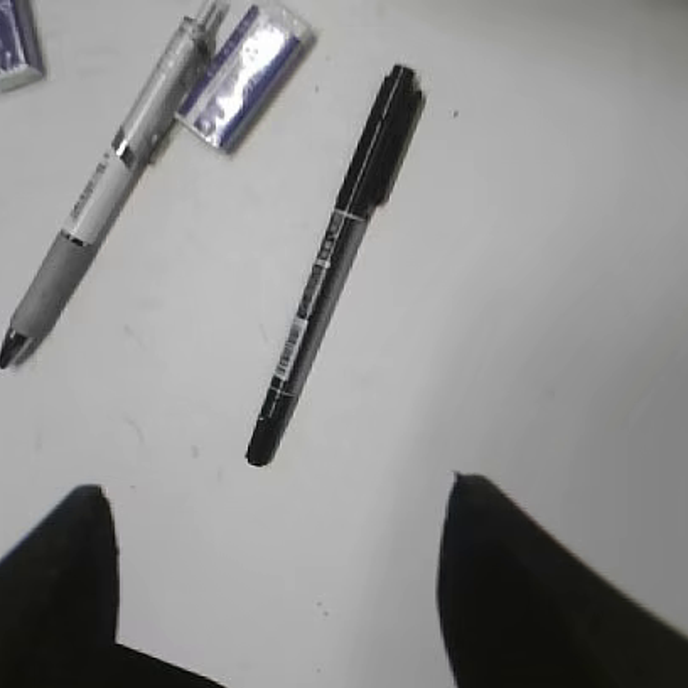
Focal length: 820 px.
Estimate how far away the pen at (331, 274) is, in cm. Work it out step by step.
Actual size ~ 13.4 cm
Opposite edges: (256, 466), (412, 70)
Apparent size = sqrt((412 - 256)**2 + (466 - 70)**2) = 426 px
Depth = focal length * actual size / apparent size = 820 * 13.4 / 426 = 25.8 cm
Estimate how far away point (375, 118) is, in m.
0.256
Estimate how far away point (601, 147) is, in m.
0.252
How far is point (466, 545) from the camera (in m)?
0.107
